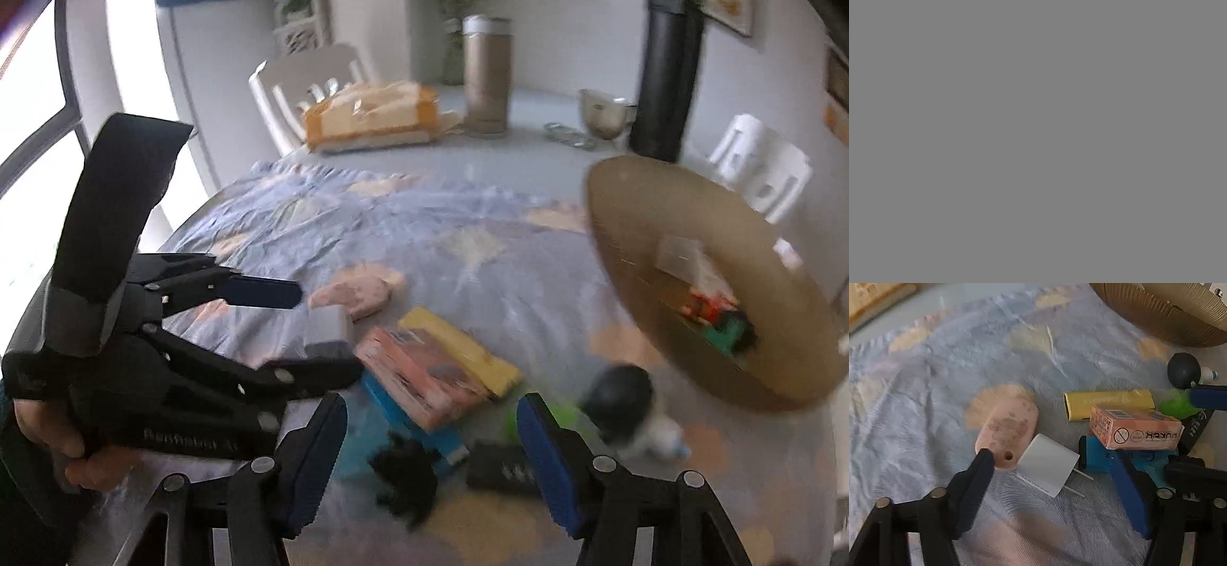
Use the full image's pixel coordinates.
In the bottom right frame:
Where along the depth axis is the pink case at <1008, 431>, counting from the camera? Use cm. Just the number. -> 13.6
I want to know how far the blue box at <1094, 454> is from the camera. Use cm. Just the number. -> 13.2
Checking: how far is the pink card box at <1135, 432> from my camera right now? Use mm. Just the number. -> 114
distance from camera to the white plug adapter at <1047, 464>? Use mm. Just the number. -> 110
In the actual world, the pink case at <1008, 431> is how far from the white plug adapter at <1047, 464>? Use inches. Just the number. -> 1.6
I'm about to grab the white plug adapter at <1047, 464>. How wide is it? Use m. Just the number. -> 0.028
